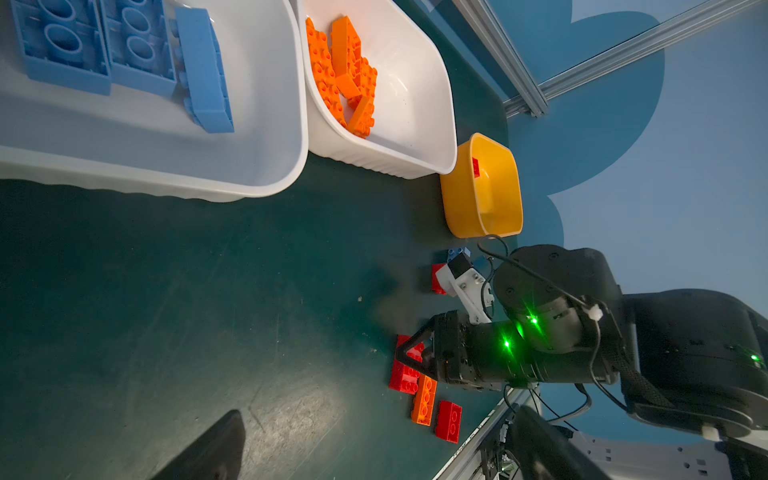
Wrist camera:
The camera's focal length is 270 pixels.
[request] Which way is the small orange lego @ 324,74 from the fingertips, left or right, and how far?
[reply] Left 5.5 centimetres.
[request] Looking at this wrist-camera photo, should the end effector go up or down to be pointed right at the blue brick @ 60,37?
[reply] Up.
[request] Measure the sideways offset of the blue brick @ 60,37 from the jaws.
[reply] Left 16.7 centimetres.
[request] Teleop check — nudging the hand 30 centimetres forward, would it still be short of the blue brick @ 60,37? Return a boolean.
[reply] False
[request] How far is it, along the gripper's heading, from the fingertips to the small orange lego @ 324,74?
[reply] 25.3 centimetres.
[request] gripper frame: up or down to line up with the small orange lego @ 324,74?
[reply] Up.
